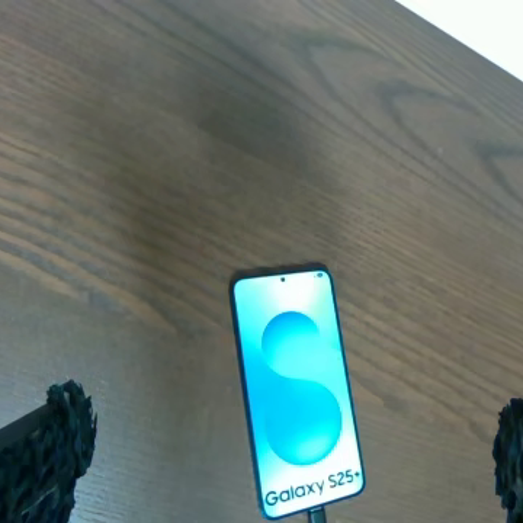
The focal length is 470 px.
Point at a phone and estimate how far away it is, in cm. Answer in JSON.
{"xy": [308, 465], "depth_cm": 31.0}
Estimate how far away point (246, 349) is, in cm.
31.3
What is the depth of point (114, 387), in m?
0.287
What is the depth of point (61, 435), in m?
0.094
